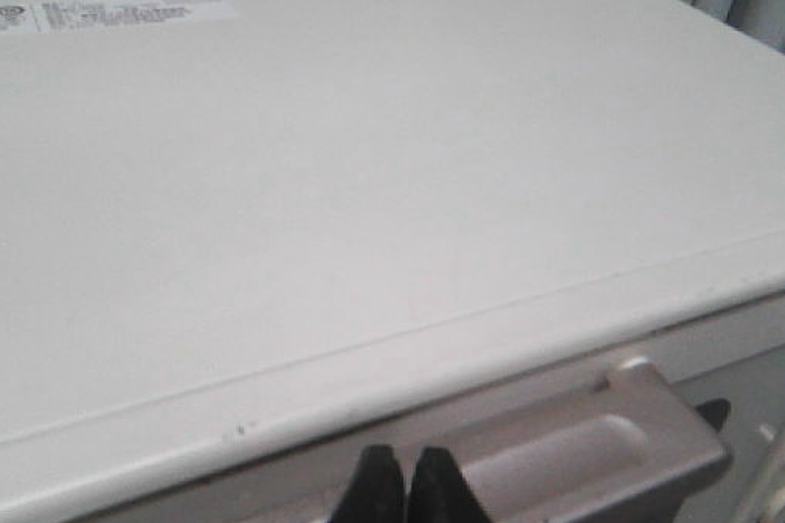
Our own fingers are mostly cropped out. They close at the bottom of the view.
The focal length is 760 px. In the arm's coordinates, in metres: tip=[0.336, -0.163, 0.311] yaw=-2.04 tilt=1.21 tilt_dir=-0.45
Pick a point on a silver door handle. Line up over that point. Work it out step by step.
Silver door handle: pixel (594, 461)
Spot straight below the gripper: (406, 506)
Gap right in the picture ~ 0.035 m
Gap up in the picture ~ 0.020 m
Picture right, in the arm's axes = (cos(yaw), sin(yaw)) = (cos(-2.04), sin(-2.04)) = (-0.452, -0.892)
Picture up, in the arm's axes = (-sin(yaw), cos(yaw)) = (0.892, -0.452)
Move = gap right * picture right + gap up * picture up = 0.035 * (-0.452, -0.892) + 0.020 * (0.892, -0.452) = (0.002, -0.040) m
New position = tip + move = (0.336, -0.163) + (0.002, -0.040) = (0.338, -0.203) m
Distance to move = sqrt(0.002**2 + (-0.040)**2) = 0.040 m
Already lined up (within 0.02 m)? 0.040 >= 0.02, so no
